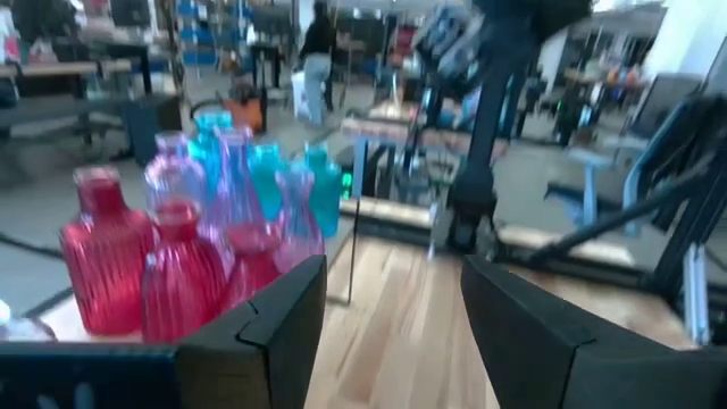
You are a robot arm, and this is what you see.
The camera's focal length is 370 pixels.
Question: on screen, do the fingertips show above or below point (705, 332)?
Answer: The fingertips appear above point (705, 332) in the image.

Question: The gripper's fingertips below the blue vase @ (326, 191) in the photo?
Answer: Yep.

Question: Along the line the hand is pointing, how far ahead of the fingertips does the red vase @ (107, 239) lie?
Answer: Approximately 5.6in.

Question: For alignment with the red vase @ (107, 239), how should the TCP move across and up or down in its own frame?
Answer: To line the gripper up with the red vase @ (107, 239) in its own frame, it should move 7.8in to the left and 2.2in down.

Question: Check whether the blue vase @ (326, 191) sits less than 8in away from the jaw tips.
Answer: nope

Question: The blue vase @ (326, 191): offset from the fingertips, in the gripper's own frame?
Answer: You'd move 2.3in to the left, 3.0in down and 12.8in forward.

